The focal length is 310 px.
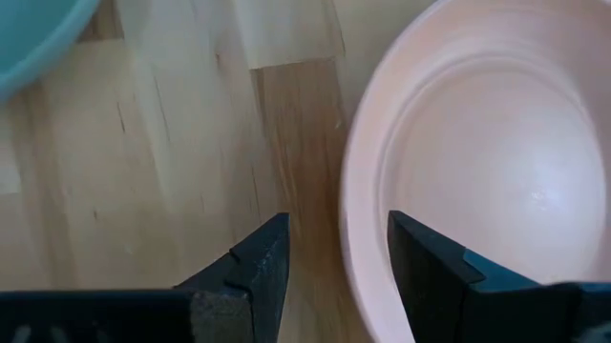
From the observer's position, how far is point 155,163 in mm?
119

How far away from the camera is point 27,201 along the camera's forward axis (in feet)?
0.357

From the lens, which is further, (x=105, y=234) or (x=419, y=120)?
(x=419, y=120)

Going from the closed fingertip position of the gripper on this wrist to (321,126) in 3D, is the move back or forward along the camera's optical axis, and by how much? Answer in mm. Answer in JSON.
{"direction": "forward", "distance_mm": 27}

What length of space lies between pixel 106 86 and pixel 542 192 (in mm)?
213

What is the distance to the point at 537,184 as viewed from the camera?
165 mm

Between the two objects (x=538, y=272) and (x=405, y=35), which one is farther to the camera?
(x=538, y=272)

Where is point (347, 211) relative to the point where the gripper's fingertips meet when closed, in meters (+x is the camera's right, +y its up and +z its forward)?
(0.005, 0.002, 0.020)

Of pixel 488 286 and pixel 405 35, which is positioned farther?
pixel 405 35

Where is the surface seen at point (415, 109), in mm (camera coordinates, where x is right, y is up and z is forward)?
(50, 30, 148)

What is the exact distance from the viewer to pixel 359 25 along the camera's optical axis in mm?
141

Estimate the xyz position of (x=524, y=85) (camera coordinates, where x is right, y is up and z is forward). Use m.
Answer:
(0.114, 0.046, 0.164)

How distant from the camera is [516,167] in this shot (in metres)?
0.161

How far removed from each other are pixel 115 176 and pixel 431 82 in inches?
5.69

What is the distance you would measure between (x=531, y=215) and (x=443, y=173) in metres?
0.059

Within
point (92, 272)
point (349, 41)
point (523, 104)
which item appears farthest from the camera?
point (523, 104)

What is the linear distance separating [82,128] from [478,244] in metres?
0.182

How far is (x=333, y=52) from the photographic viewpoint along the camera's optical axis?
0.453 ft

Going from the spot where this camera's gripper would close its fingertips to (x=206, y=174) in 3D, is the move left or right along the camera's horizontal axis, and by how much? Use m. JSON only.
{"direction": "left", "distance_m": 0.052}

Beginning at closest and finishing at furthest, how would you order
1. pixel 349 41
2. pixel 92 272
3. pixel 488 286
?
pixel 488 286 → pixel 92 272 → pixel 349 41

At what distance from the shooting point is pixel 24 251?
0.108 m

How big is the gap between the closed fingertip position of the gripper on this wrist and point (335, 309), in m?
0.050

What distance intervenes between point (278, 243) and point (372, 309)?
0.214 feet

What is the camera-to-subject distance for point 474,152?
155mm

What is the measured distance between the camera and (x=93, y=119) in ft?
0.375

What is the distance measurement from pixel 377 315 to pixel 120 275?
0.331ft

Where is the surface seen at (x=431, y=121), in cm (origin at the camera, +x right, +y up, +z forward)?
(5.9, 2.4, 15.0)
